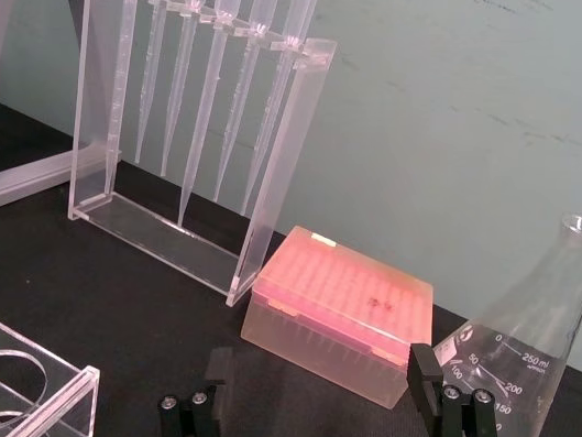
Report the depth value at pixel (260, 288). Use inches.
about 11.0 in
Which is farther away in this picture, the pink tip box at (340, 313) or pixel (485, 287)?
pixel (485, 287)
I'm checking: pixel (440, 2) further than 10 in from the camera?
yes
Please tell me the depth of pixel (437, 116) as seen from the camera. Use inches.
about 24.7 in
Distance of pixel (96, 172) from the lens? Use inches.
about 13.7 in
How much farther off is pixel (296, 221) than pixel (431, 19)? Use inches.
about 7.8 in
